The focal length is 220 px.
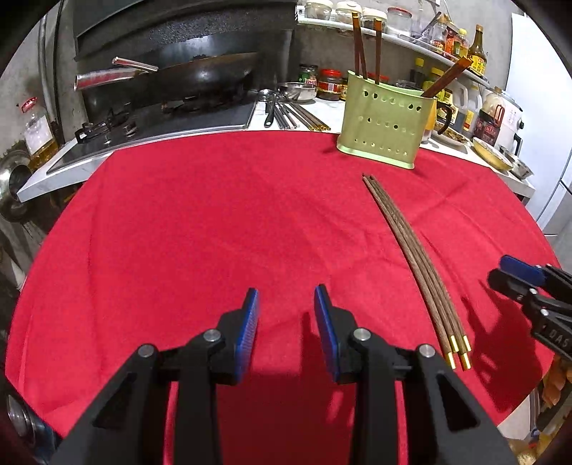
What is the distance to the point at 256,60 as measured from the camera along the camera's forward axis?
413 millimetres

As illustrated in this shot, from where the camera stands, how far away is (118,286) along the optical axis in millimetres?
159

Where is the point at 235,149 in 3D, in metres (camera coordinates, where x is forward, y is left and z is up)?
(0.324, 0.079, 0.146)

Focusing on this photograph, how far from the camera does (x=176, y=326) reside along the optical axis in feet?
0.470

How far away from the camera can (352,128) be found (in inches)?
11.76

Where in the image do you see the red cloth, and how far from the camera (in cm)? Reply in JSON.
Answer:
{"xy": [215, 222], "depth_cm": 21.5}

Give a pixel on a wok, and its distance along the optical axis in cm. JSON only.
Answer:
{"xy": [200, 75], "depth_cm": 35.9}

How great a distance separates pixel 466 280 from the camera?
6.85 inches

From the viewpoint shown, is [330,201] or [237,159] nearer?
[330,201]

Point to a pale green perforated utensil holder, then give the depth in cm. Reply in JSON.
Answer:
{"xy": [384, 123], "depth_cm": 27.5}

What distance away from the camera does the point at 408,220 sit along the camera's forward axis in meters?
0.230

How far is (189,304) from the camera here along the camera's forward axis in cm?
15.6

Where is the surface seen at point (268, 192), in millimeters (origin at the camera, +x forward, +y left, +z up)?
(249, 19, 56)

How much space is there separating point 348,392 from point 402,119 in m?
0.345

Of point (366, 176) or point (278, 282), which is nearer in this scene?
point (278, 282)

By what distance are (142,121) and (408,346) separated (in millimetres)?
744

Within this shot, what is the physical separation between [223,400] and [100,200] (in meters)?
0.318

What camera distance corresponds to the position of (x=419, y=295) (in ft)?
0.543

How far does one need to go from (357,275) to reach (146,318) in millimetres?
180

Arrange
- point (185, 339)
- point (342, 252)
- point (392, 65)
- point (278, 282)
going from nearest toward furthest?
point (185, 339) < point (278, 282) < point (342, 252) < point (392, 65)
